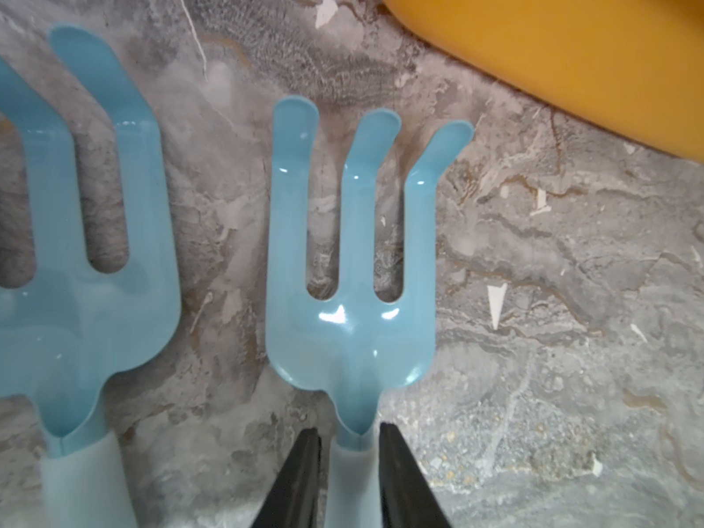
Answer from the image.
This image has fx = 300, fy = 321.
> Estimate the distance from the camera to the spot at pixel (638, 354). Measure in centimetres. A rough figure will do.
15
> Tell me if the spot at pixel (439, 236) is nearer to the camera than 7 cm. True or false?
false
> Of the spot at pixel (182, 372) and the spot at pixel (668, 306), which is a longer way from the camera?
spot at pixel (668, 306)
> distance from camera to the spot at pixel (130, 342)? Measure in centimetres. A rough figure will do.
9
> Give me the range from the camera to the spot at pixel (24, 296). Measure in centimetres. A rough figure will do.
9
